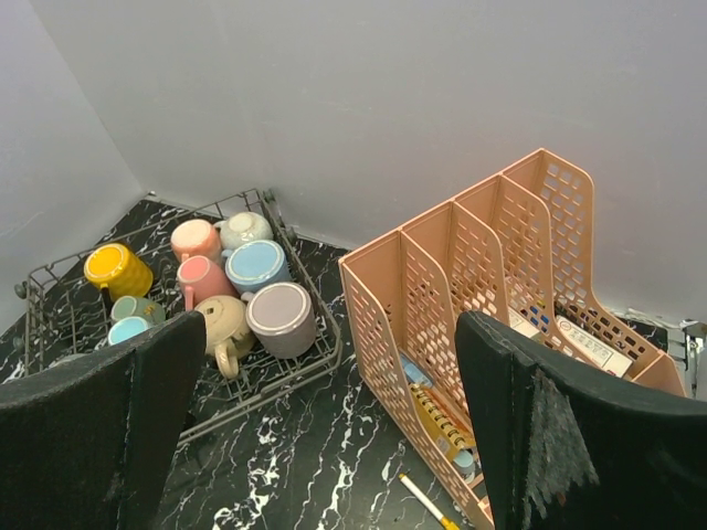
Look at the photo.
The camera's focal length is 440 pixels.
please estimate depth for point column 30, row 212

32.9 inches

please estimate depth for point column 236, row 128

31.2 inches

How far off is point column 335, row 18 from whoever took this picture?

22.9 inches

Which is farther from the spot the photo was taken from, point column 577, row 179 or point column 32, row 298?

point column 32, row 298

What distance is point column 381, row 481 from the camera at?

23.0 inches

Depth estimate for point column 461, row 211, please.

20.5 inches

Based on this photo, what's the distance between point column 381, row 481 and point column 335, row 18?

24.8 inches

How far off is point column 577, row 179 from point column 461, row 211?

6.6 inches

